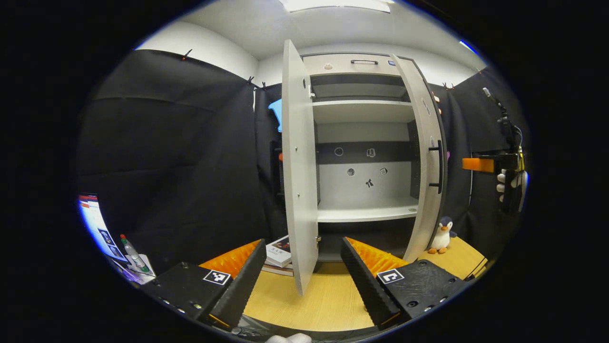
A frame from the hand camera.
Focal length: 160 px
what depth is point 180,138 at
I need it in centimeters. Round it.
54 cm
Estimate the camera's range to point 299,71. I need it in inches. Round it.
12 in
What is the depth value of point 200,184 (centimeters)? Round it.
68 cm
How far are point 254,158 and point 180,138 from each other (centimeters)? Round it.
61 cm
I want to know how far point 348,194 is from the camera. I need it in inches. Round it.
29 in
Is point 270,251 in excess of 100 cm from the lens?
No
